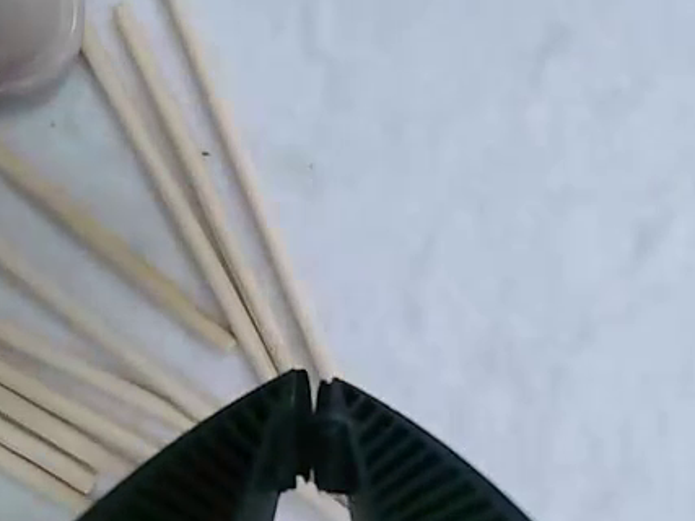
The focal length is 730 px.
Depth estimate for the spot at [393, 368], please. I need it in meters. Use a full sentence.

From where the picture was taken, the spot at [393, 368] is about 0.195 meters away.

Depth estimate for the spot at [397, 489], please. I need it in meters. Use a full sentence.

From where the picture was taken, the spot at [397, 489] is about 0.104 meters away.

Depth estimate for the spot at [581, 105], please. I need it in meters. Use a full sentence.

From where the picture was taken, the spot at [581, 105] is about 0.195 meters away.

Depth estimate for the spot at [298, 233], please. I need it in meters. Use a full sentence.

From where the picture was taken, the spot at [298, 233] is about 0.196 meters away.

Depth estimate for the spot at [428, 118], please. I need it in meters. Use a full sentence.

From where the picture was taken, the spot at [428, 118] is about 0.196 meters away.

